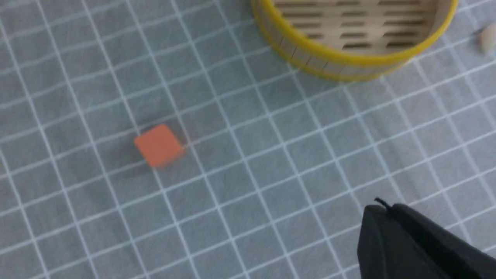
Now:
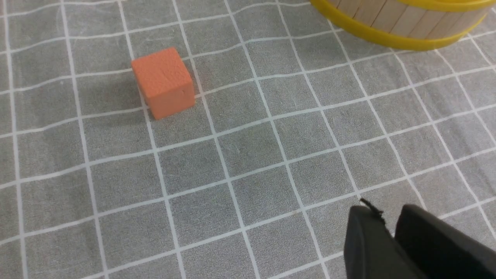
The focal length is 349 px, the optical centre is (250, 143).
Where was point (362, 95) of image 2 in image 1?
[316, 128]
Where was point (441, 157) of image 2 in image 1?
[378, 172]
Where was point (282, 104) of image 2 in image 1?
[252, 146]
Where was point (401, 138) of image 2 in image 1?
[347, 160]
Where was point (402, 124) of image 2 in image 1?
[348, 149]
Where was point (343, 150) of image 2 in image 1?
[301, 176]
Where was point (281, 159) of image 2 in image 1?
[254, 189]
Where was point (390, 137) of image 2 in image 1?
[338, 160]
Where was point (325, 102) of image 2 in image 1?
[286, 138]
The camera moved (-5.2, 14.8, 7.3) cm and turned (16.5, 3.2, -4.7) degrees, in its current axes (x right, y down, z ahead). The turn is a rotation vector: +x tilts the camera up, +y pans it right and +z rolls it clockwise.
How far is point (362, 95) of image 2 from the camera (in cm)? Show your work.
Match in image 1: (316, 128)
Lens distortion: small
Without the rotation = (316, 128) rotated by (-16.5, -3.2, 4.7) degrees = (294, 235)
Disparity in y = 235 - 95 = 140 px
Pixels from centre = 235 - 143 = 92 px
Depth = (focal length · move down - pixels from centre · move ahead) / disparity = (349 · 14.8 - 92 · 7.3) / 140 = (5165.2 - 671.6) / 140 = 4493.6 / 140 = 32.1 cm
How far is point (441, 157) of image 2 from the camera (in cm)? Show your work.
Match in image 1: (378, 172)
Lens distortion: small
Without the rotation = (378, 172) rotated by (-16.5, -3.2, 4.7) degrees = (357, 288)
Disparity in y = 288 - 157 = 131 px
Pixels from centre = 288 - 143 = 145 px
Depth = (focal length · move down - pixels from centre · move ahead) / disparity = (349 · 14.8 - 145 · 7.3) / 131 = (5165.2 - 1058.5) / 131 = 4106.7 / 131 = 31.3 cm
